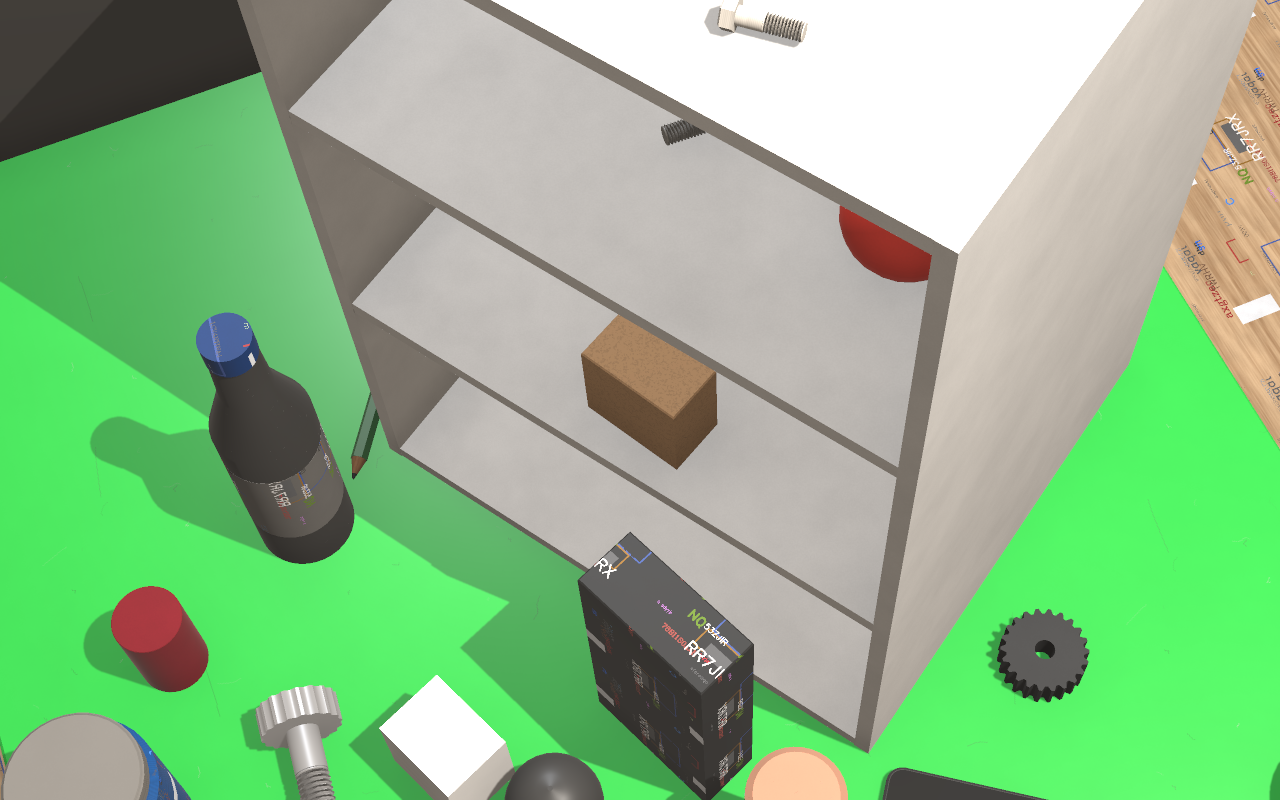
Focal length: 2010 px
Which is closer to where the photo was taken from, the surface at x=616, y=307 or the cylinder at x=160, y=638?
the surface at x=616, y=307
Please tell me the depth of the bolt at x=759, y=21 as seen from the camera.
around 73.4 cm
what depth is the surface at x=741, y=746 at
around 113.7 cm
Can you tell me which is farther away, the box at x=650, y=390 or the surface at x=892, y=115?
the box at x=650, y=390
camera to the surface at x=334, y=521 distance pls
around 122.4 cm
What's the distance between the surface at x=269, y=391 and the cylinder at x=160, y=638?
around 17.0 cm
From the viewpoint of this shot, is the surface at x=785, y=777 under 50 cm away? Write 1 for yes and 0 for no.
0
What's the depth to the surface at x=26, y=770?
around 107.1 cm
